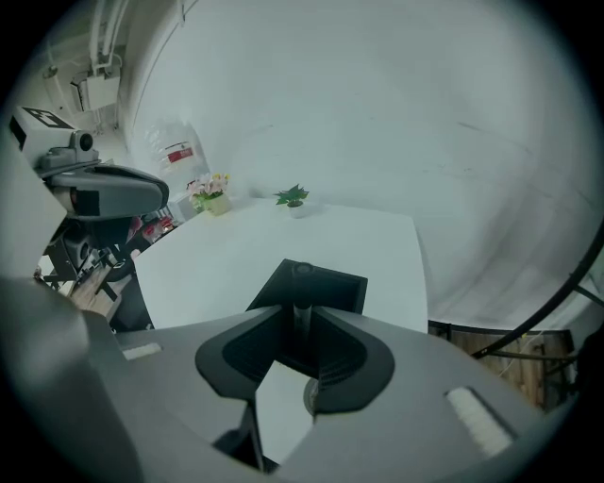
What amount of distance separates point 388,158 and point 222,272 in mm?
574

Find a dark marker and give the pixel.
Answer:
[301, 321]

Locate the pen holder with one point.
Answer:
(335, 288)

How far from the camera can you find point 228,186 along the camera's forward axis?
0.784 metres

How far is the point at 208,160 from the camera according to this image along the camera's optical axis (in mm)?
739

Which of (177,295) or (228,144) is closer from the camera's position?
(177,295)

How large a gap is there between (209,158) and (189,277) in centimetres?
77.7

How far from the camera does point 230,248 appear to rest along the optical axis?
39.3cm

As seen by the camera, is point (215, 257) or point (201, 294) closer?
point (201, 294)

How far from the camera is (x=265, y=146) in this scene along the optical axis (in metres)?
0.533

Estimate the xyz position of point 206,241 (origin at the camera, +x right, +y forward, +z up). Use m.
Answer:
(-0.327, 0.435, -0.012)

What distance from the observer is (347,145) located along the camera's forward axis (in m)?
0.404

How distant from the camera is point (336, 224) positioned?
1.362ft

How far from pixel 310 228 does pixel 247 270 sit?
8.28 inches

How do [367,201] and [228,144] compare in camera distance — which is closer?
[367,201]

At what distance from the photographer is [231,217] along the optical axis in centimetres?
54.8

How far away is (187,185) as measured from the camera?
0.731m

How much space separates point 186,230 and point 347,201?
0.684 m

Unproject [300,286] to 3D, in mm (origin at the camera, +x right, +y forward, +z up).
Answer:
(-1, 97, -34)
